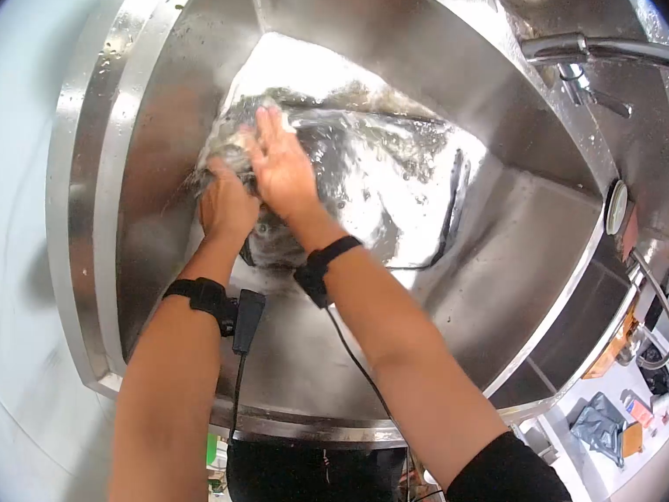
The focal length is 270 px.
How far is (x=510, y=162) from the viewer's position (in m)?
0.44

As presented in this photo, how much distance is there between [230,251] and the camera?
0.30 meters

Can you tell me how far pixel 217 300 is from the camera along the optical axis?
9.85 inches

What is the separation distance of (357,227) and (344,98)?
22.1 centimetres

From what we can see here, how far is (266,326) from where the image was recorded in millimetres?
474

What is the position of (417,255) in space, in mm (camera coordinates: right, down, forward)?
(164, 8, 518)

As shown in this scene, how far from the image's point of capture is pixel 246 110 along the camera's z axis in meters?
0.33

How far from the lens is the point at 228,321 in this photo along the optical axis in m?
0.25

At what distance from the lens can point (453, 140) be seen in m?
0.42

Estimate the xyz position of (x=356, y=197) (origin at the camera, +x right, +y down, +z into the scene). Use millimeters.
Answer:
(37, -91, 451)

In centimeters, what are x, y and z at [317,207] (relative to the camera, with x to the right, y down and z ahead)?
(-2.5, -6.5, 40.4)

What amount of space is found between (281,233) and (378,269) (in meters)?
0.22

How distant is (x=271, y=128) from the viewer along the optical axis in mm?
360

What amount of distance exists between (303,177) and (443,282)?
37.7 centimetres

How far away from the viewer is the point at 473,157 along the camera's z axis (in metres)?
0.43
